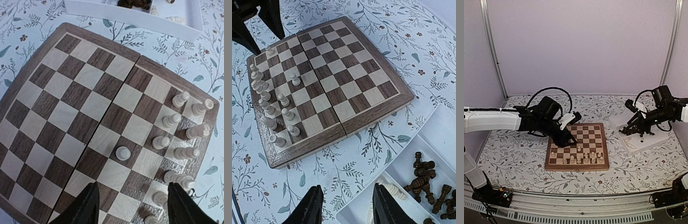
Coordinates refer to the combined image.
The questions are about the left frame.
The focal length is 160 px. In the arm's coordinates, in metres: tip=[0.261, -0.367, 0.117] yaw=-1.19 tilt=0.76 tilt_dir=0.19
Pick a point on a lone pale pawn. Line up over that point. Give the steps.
Lone pale pawn: pixel (122, 153)
Where the gripper would land: (121, 175)
Gap right in the image ≈ 0.001 m
Gap up in the image ≈ 0.027 m
Image right, in the arm's axes = (cos(yaw), sin(yaw)) = (cos(-1.19), sin(-1.19)) = (0.372, -0.928)
Image up, in the arm's axes = (-sin(yaw), cos(yaw)) = (0.928, 0.372)
Move = gap right × image right + gap up × image up = 0.001 × (0.372, -0.928) + 0.027 × (0.928, 0.372) = (0.025, 0.009) m
New position = tip + move = (0.261, -0.367) + (0.025, 0.009) = (0.286, -0.358) m
Distance to move = √(0.025² + 0.009²) = 0.027 m
Lined up to begin with (within 0.02 m)? 0.027 ≥ 0.02, so no
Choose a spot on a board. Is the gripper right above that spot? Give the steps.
Board: pixel (69, 108)
Where the gripper would land: (121, 175)
Gap right in the image ≈ -0.064 m
Gap up in the image ≈ 0.079 m
Image right, in the arm's axes = (cos(yaw), sin(yaw)) = (cos(-1.19), sin(-1.19)) = (0.372, -0.928)
Image up, in the arm's axes = (-sin(yaw), cos(yaw)) = (0.928, 0.372)
Move = gap right × image right + gap up × image up = -0.064 × (0.372, -0.928) + 0.079 × (0.928, 0.372) = (0.050, 0.089) m
New position = tip + move = (0.261, -0.367) + (0.050, 0.089) = (0.311, -0.278) m
Distance to move = √(0.050² + 0.089²) = 0.102 m
Lined up (within 0.02 m)? 0.102 ≥ 0.02, so no
